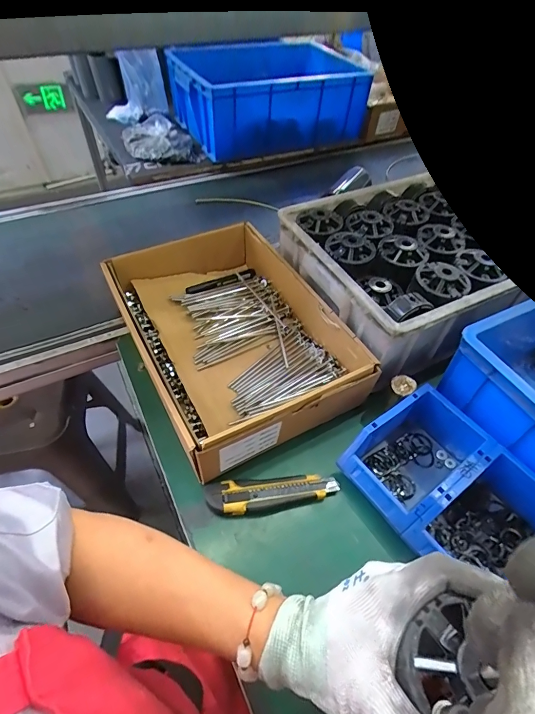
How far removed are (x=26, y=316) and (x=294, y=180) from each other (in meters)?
0.880

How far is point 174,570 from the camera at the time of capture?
27.8 centimetres

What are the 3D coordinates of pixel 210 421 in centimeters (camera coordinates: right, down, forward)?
(-7.2, 8.1, 48.2)

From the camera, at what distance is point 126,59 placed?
3.220 feet

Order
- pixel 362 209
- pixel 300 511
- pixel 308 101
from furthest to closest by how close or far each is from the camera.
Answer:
pixel 308 101, pixel 362 209, pixel 300 511

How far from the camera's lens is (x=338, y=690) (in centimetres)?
20.7

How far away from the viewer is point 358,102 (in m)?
1.070

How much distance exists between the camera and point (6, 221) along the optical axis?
0.871 metres

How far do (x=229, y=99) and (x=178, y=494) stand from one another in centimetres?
88.8

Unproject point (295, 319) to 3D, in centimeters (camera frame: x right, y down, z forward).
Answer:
(4.6, -6.2, 63.3)

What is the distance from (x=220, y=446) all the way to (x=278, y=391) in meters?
0.135

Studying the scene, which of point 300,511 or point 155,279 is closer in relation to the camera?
point 300,511

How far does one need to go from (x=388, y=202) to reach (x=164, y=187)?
2.100 ft

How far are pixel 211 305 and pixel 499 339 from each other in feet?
1.341

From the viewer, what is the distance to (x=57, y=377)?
635mm

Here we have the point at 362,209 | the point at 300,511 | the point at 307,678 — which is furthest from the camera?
the point at 362,209

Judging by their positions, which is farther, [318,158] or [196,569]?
[318,158]

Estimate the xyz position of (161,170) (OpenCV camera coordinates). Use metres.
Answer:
(-0.287, -0.503, 1.037)

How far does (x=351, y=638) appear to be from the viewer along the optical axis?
0.217 meters

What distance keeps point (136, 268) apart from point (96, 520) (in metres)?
0.429

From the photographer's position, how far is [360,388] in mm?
498

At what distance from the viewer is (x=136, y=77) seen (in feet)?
3.595

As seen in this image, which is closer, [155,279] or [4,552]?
[4,552]
